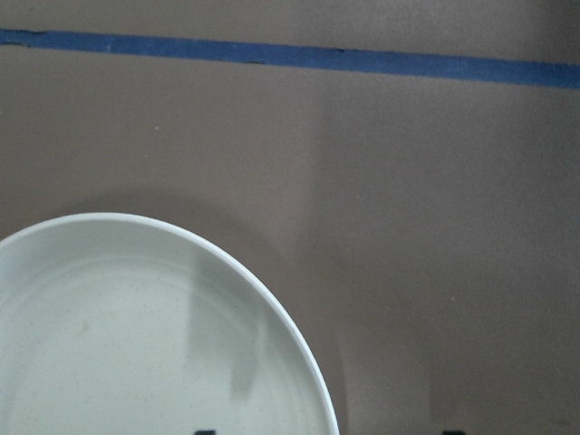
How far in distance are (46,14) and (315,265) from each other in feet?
0.63

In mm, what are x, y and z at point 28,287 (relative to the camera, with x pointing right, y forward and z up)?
(-121, 193, -33)

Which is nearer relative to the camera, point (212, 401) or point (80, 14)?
point (212, 401)

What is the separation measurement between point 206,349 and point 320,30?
0.504 feet

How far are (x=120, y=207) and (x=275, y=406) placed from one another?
0.12 metres

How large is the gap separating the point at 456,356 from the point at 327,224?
76mm

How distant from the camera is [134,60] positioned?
20.8 cm

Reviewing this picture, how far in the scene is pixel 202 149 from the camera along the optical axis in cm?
19.9

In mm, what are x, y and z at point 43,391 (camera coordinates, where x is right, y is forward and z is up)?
(-117, 196, -83)

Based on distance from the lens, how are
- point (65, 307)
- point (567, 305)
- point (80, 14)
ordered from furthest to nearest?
1. point (80, 14)
2. point (65, 307)
3. point (567, 305)

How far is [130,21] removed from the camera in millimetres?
210

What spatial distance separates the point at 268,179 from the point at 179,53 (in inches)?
3.05

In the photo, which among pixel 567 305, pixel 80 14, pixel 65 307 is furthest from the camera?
pixel 80 14

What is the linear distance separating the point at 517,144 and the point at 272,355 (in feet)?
0.44

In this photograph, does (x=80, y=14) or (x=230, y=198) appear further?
(x=80, y=14)

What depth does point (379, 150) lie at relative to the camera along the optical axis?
18.5 centimetres

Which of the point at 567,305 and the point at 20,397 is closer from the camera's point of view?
the point at 567,305

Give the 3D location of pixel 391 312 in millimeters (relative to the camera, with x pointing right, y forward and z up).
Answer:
(43, 179, -41)

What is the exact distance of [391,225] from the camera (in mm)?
181

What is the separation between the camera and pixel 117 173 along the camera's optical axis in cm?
20.6

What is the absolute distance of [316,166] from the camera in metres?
0.19

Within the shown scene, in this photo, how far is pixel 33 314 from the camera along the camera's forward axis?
196 millimetres

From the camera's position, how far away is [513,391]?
0.17 m
